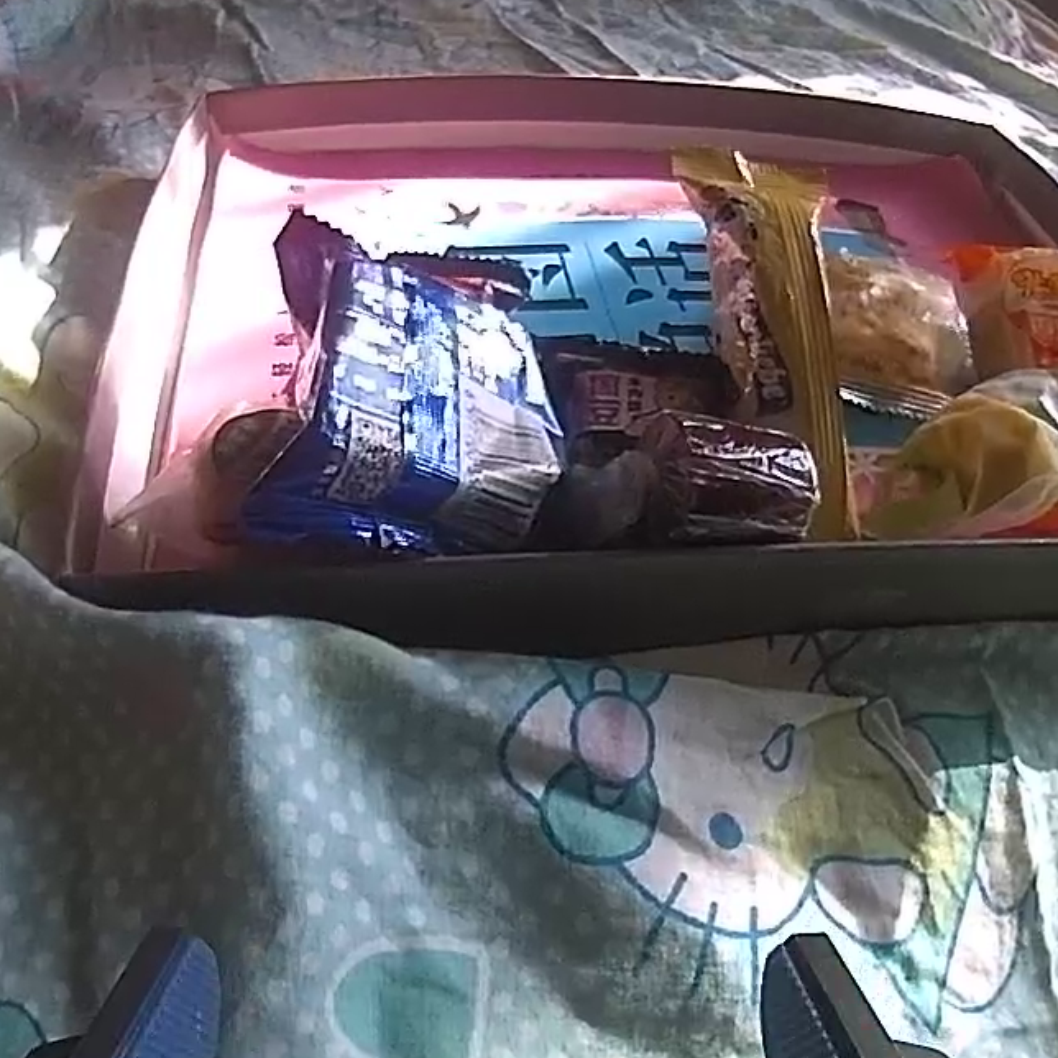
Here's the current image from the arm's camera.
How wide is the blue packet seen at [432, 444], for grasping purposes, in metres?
Around 0.050 metres, I'd say.
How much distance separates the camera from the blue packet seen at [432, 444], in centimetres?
17.1 centimetres from the camera.
